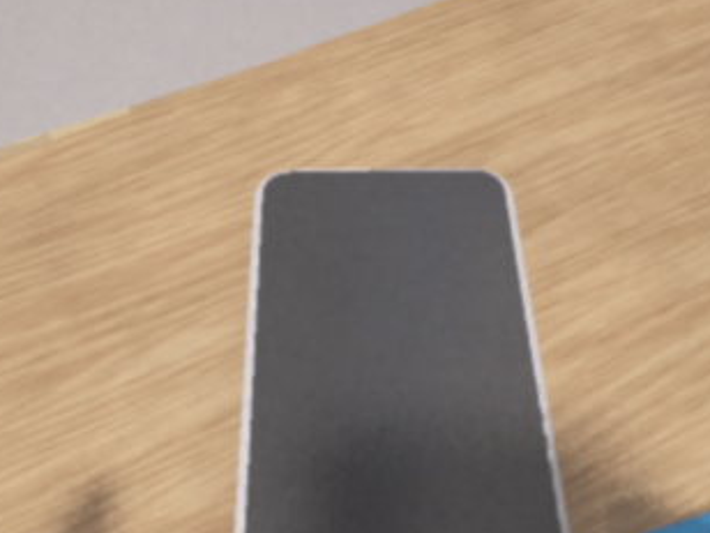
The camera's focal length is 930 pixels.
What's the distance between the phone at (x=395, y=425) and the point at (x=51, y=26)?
As the crow flies, the phone at (x=395, y=425) to the point at (x=51, y=26) is 53.0 inches.
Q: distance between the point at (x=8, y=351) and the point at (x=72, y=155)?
The estimated distance from the point at (x=72, y=155) to the point at (x=8, y=351) is 2.8 inches.
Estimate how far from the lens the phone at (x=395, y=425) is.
From where the picture was taken, the phone at (x=395, y=425) is about 8.7 inches away.
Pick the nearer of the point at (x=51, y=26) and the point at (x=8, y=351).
Of the point at (x=51, y=26) and the point at (x=8, y=351), the lower depth value goes to the point at (x=8, y=351).
